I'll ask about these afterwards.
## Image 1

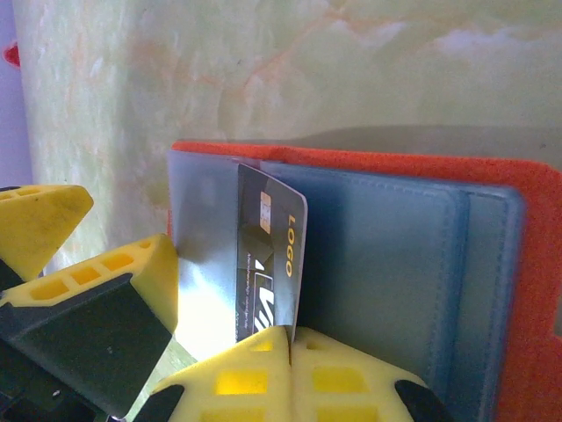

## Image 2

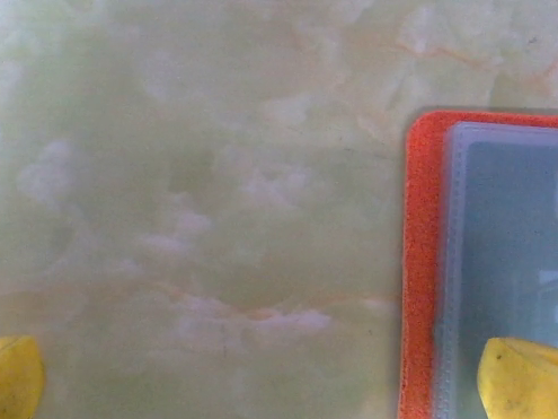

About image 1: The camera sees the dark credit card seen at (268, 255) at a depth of 10 cm.
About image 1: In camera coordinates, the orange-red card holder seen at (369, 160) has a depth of 8 cm.
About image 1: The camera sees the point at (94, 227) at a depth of 27 cm.
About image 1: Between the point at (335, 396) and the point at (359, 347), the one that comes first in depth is the point at (335, 396).
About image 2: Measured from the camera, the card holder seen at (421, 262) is 11 cm away.
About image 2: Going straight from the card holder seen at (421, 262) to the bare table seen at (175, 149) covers 6 cm.
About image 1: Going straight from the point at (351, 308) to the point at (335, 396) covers 3 cm.
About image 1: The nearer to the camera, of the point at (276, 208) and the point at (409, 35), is the point at (409, 35).
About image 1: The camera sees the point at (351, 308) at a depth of 9 cm.
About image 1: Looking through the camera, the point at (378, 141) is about 8 cm away.
